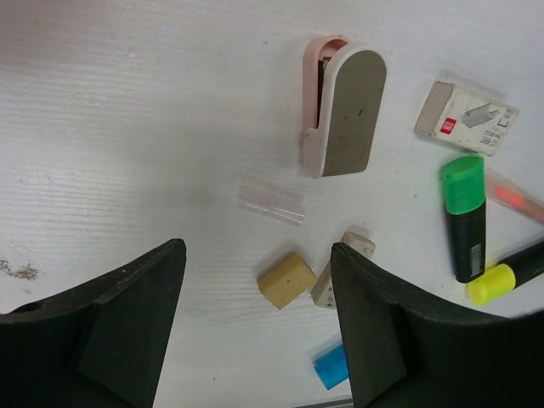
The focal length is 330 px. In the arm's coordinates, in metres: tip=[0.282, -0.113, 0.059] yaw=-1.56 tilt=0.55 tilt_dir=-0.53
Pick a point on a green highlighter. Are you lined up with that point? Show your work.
Green highlighter: at (463, 217)
Going straight down, the gripper lands at: (235, 209)
Offset right in the image ≈ 0.149 m
Offset up in the image ≈ -0.017 m
Image right, in the arm's axes = (cos(yaw), sin(yaw)) = (cos(-1.56), sin(-1.56)) = (0.011, -1.000)
Image up, in the arm's axes = (-sin(yaw), cos(yaw)) = (1.000, 0.011)
Move = offset right × image right + offset up × image up = 0.149 × (0.011, -1.000) + (-0.017) × (1.000, 0.011) = (-0.015, -0.149) m
New position = tip + move = (0.282, -0.113) + (-0.015, -0.149) = (0.267, -0.262) m
Distance to move = √((-0.015)² + (-0.149)²) = 0.150 m
Lined up (within 0.02 m)? 0.150 ≥ 0.02, so no
